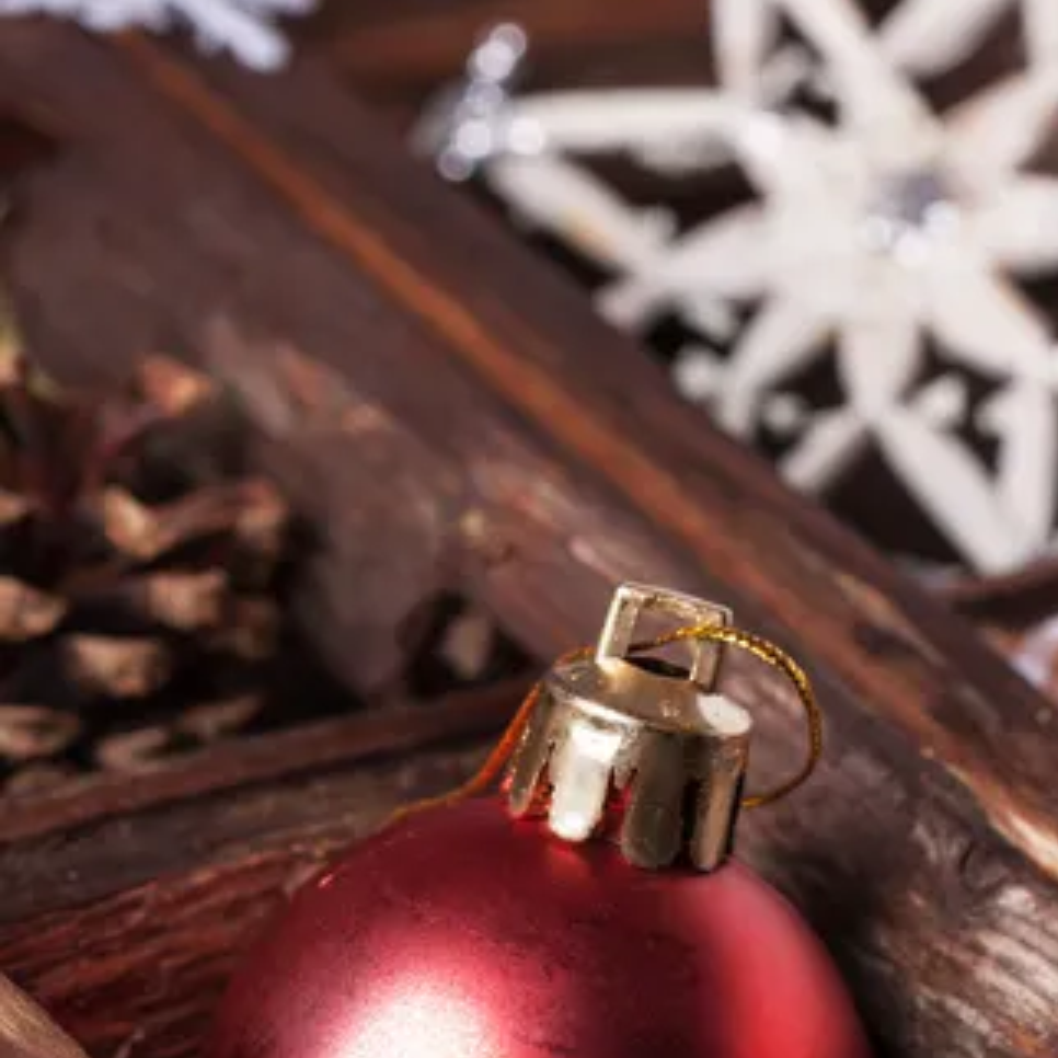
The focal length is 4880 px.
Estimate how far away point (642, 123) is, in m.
0.426
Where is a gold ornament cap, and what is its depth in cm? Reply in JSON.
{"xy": [639, 740], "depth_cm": 29.4}
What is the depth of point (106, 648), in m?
0.350
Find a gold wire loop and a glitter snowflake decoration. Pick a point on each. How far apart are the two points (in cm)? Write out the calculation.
Gold wire loop: pixel (639, 652), depth ~ 30.8 cm
Glitter snowflake decoration: pixel (905, 165), depth ~ 41.5 cm
Difference in the image plane ~ 4.6 cm
Depth difference = 41.5 - 30.8 = 10.7 cm
Straight-line distance = sqrt(difference in the image plane**2 + depth difference**2) = sqrt(4.6**2 + 10.7**2) = 11.6 cm
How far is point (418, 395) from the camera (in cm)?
36.2
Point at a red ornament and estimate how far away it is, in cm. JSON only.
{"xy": [547, 1033], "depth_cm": 28.7}
